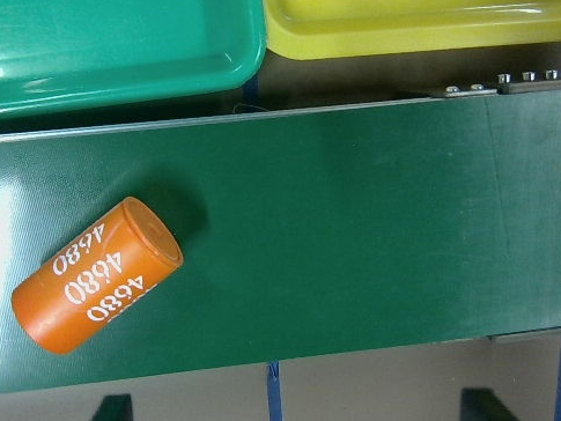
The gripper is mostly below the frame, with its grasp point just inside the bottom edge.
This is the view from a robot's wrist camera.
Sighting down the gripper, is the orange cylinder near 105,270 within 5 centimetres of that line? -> no
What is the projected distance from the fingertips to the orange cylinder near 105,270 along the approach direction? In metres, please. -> 0.107 metres
